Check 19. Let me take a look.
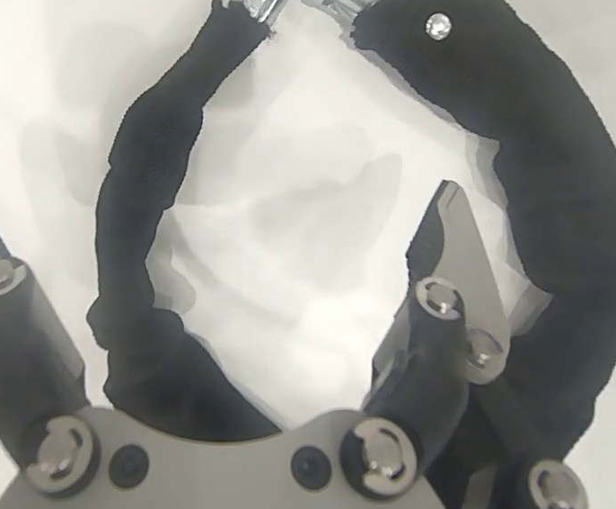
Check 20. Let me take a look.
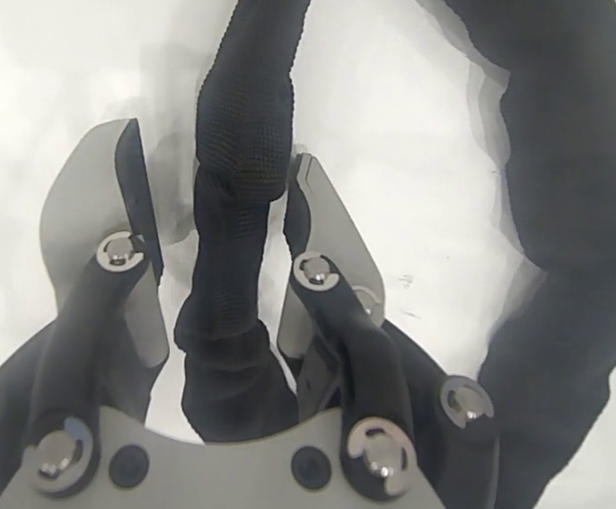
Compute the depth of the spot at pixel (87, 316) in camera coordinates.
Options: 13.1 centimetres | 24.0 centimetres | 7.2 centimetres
7.2 centimetres
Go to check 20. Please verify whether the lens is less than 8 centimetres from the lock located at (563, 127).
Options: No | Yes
No
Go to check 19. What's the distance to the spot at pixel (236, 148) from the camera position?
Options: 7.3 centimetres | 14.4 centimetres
14.4 centimetres
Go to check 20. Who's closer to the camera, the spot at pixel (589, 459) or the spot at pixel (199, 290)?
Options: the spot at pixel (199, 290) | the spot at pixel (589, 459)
the spot at pixel (199, 290)
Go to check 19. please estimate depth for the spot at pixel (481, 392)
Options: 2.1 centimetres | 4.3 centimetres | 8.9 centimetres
8.9 centimetres
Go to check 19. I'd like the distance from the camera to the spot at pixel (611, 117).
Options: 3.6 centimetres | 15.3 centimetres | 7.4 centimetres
15.3 centimetres
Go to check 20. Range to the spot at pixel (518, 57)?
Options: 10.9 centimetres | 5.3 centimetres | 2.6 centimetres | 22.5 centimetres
10.9 centimetres
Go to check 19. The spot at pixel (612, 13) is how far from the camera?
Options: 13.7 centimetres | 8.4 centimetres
13.7 centimetres
